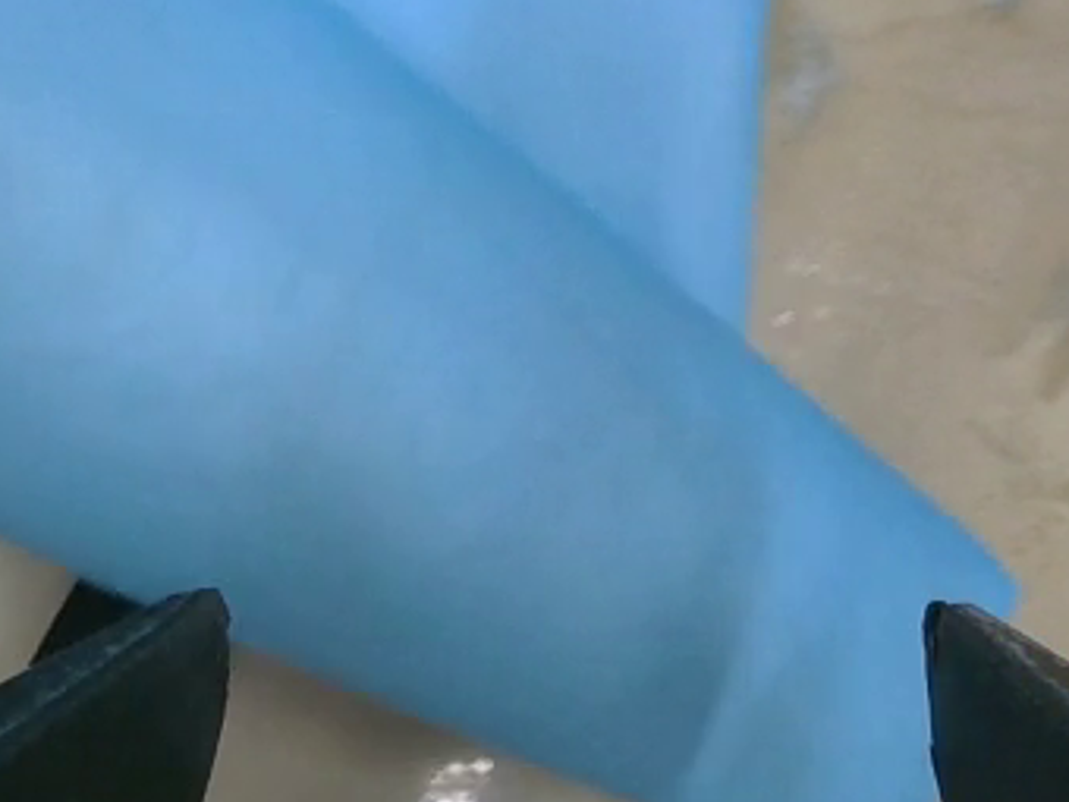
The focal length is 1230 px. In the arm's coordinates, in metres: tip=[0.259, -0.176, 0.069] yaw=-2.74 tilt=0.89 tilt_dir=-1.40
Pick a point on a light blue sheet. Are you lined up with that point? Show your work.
Light blue sheet: at (29, 212)
Going straight down, the gripper lands at: (533, 604)
Gap right in the picture ≈ -0.061 m
Gap up in the picture ≈ 0.048 m
Picture right, in the arm's axes = (cos(yaw), sin(yaw)) = (cos(-2.74), sin(-2.74)) = (-0.920, -0.391)
Picture up, in the arm's axes = (-sin(yaw), cos(yaw)) = (0.391, -0.920)
Move = gap right × picture right + gap up × picture up = -0.061 × (-0.920, -0.391) + 0.048 × (0.391, -0.920) = (0.075, -0.020) m
Target = tip + move = (0.259, -0.176) + (0.075, -0.020) = (0.334, -0.196) m
Length of the move = √(0.075² + (-0.020)²) = 0.078 m
Lined up (within 0.02 m)? 0.078 ≥ 0.02, so no
